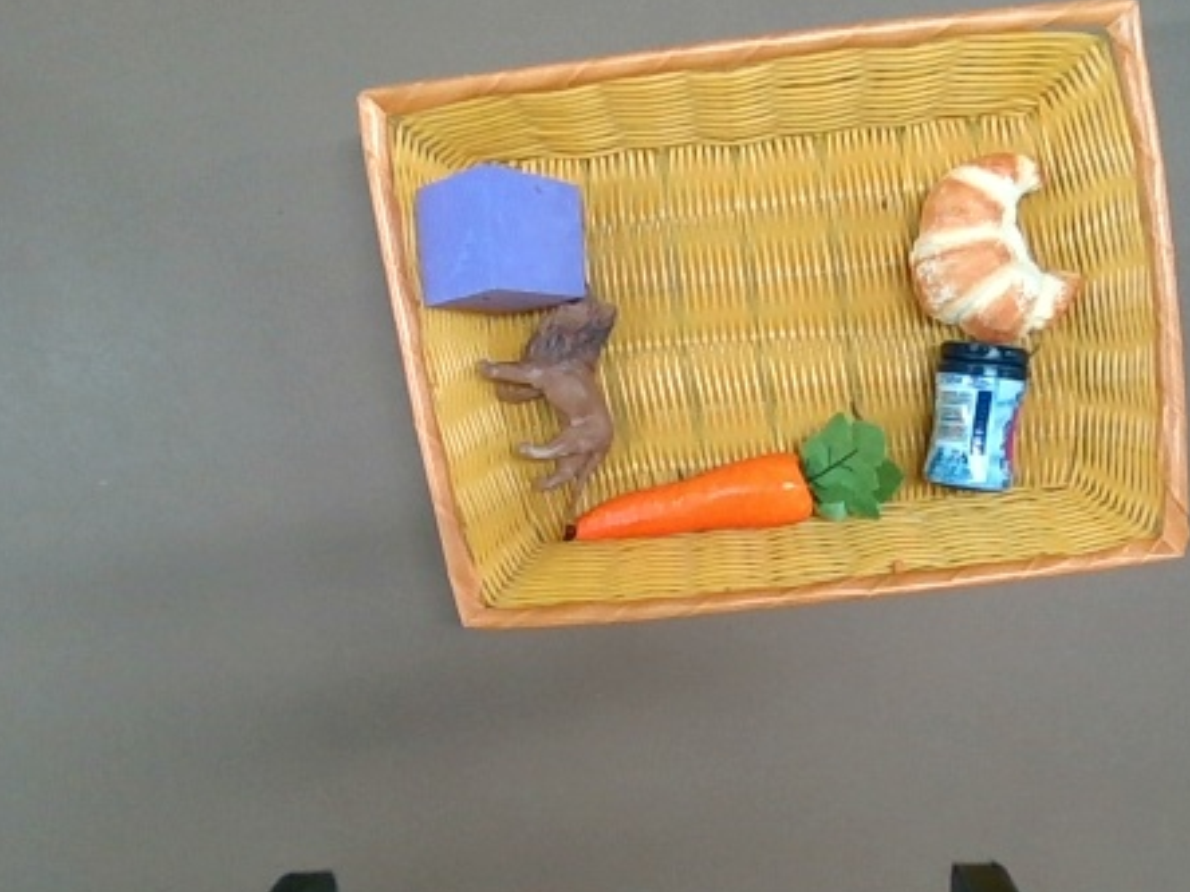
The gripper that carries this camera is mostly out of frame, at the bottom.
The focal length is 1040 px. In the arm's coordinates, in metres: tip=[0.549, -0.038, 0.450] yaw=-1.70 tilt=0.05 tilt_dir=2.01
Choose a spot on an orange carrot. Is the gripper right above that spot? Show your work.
Orange carrot: pixel (690, 494)
Where the gripper would land: (724, 504)
Error right in the image ≈ -0.020 m
Error up in the image ≈ 0.004 m
Image right, in the arm's axes = (cos(yaw), sin(yaw)) = (cos(-1.70), sin(-1.70)) = (-0.129, -0.992)
Image up, in the arm's axes = (-sin(yaw), cos(yaw)) = (0.992, -0.129)
Move = error right * image right + error up * image up = -0.020 * (-0.129, -0.992) + 0.004 * (0.992, -0.129) = (0.007, 0.019) m
Target = tip + move = (0.549, -0.038) + (0.007, 0.019) = (0.556, -0.019) m
Length of the move = sqrt(0.007^2 + 0.019^2) = 0.02025 m
Lined up (within 0.02 m)? 0.02025 >= 0.02, so no
